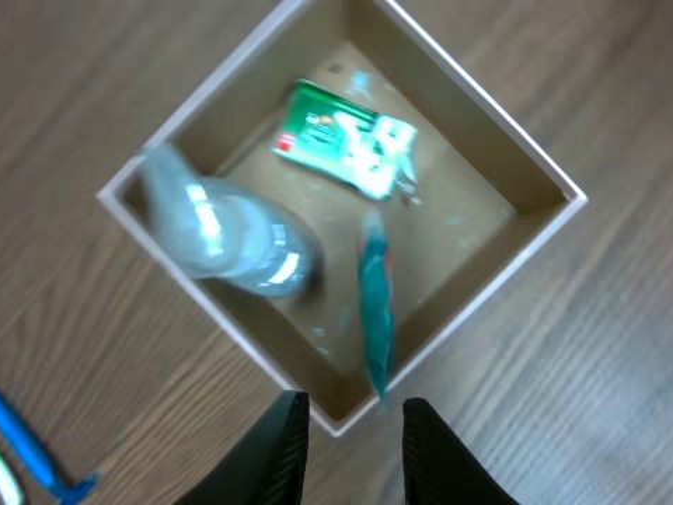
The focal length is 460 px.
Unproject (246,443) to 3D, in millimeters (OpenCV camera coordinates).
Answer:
(-14, 29, 70)

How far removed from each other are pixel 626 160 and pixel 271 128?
0.876ft

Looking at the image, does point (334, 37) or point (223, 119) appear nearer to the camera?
point (223, 119)

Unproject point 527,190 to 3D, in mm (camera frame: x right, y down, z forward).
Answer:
(121, -39, 284)

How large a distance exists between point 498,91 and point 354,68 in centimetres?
11.0

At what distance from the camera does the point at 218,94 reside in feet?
0.84

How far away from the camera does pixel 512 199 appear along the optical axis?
1.066 ft

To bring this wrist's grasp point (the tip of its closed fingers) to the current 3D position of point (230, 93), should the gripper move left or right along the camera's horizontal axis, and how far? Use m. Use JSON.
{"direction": "left", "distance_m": 0.063}

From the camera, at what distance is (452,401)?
1.123 ft

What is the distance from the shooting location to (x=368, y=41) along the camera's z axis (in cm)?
31.0

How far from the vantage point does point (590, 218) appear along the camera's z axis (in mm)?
333

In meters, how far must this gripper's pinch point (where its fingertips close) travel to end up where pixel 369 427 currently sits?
0.27

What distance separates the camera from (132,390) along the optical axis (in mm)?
358

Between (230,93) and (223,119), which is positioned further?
(223,119)

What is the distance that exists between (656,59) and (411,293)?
253 mm

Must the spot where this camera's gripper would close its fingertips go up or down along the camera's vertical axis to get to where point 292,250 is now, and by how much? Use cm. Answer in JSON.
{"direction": "up", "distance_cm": 3.5}

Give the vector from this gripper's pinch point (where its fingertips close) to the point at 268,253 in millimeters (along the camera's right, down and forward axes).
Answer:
(-36, -34, 136)

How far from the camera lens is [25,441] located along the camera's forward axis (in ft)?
1.15

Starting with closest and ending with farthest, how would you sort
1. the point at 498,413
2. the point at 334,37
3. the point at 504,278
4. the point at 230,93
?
the point at 504,278 < the point at 230,93 < the point at 334,37 < the point at 498,413

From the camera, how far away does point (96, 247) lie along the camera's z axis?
14.11 inches

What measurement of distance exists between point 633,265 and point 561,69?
6.16 inches

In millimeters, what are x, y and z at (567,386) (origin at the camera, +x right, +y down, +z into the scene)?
(174, 101, 336)

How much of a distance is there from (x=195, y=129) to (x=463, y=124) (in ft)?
0.54

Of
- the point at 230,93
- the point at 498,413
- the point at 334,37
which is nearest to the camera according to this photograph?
the point at 230,93

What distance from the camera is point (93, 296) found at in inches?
14.14

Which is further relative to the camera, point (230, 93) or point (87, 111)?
point (87, 111)

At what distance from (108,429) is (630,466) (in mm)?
402
